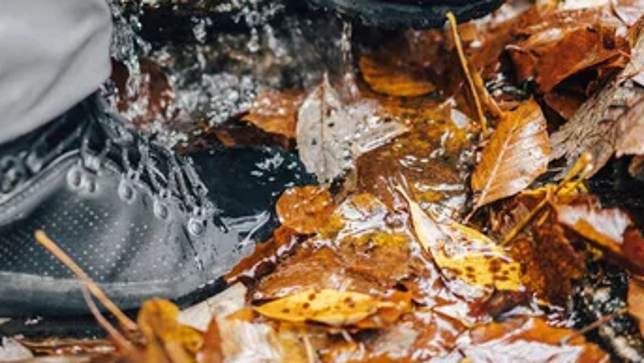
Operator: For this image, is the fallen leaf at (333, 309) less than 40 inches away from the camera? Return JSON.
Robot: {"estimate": true}
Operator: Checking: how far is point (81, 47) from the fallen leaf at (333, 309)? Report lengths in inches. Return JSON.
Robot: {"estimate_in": 8}
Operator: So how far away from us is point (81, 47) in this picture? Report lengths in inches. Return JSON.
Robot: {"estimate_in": 28}
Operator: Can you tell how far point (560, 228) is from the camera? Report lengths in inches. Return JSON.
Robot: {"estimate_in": 31}
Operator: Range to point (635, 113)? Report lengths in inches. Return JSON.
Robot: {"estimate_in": 32}
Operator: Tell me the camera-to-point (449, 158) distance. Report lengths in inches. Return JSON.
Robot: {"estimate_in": 36}
